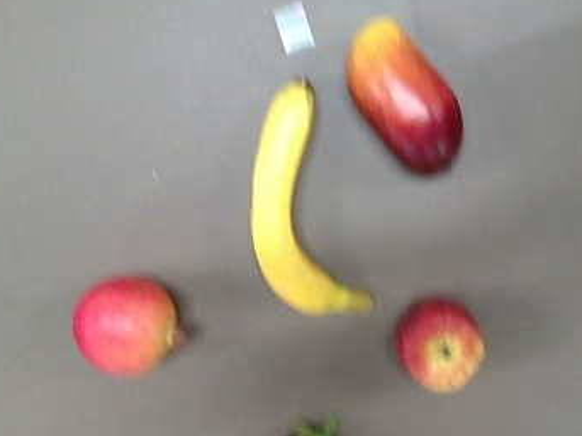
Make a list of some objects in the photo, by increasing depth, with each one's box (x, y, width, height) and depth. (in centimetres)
- red apple: [346, 17, 117, 158], 47.1 cm
- red apple: [73, 275, 112, 102], 48.9 cm
- red apple: [395, 297, 90, 97], 49.4 cm
- white paper piece: [273, 0, 43, 56], 51.2 cm
- yellow banana: [251, 78, 122, 238], 52.0 cm

